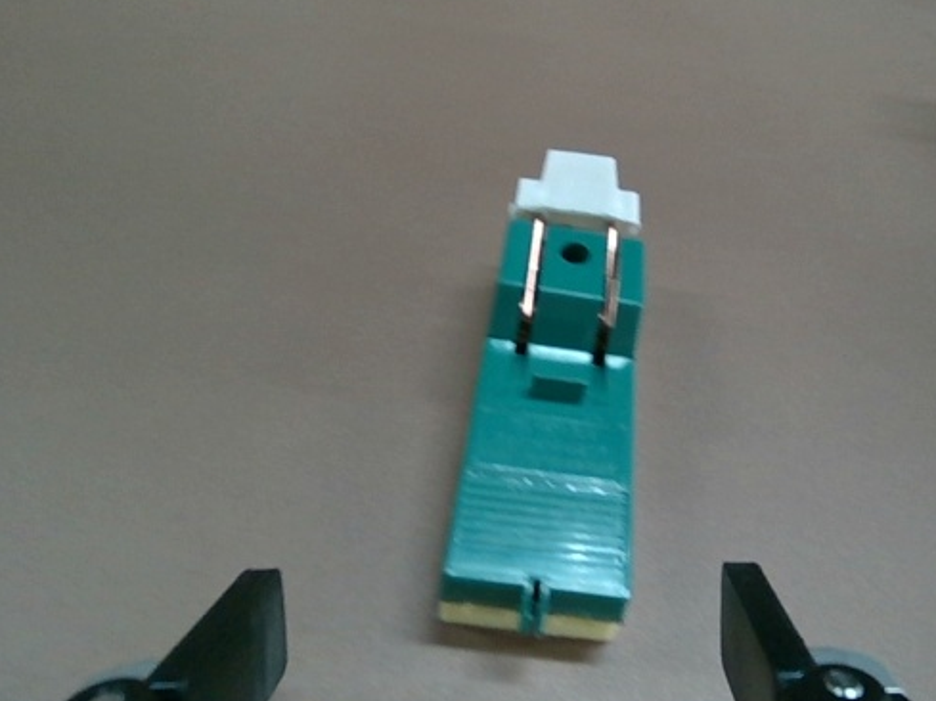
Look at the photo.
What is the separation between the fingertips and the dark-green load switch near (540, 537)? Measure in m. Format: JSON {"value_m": 0.012}
